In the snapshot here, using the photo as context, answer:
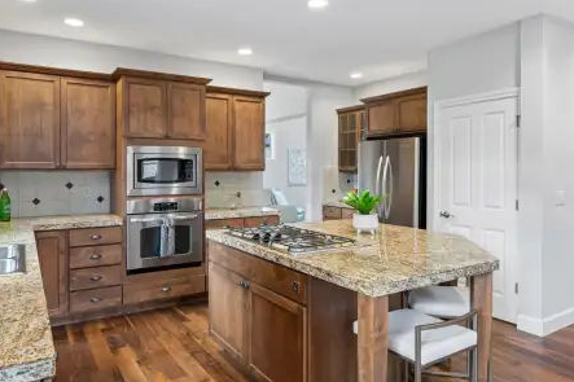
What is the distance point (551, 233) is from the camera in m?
3.71

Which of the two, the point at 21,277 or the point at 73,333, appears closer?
the point at 21,277

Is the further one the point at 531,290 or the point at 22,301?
the point at 531,290

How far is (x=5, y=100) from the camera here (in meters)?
3.49

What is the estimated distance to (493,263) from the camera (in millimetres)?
2154

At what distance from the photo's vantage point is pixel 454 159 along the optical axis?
14.1ft

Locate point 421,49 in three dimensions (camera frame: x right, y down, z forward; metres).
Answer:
(1.42, -1.51, 4.56)

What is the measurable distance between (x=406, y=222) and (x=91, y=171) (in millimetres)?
3400

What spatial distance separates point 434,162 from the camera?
4.46 meters

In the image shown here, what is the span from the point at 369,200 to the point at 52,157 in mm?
2892

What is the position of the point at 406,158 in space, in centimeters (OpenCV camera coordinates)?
(130, -36, 472)

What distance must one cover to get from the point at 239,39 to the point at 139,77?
3.41 ft

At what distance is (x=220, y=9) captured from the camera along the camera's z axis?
10.9 feet

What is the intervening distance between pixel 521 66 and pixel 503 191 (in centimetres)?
108

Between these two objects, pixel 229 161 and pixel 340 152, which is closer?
pixel 229 161

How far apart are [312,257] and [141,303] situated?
249cm

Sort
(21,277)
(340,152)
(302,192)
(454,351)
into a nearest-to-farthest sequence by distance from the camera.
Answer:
(21,277)
(454,351)
(340,152)
(302,192)

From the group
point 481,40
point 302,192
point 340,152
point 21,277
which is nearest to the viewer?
point 21,277

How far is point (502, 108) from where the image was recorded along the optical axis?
3.91m

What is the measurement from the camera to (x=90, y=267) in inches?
143

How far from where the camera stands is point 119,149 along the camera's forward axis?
387 centimetres

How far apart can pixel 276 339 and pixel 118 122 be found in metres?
2.68

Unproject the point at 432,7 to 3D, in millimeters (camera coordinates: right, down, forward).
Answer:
(1138, -1458, 3383)
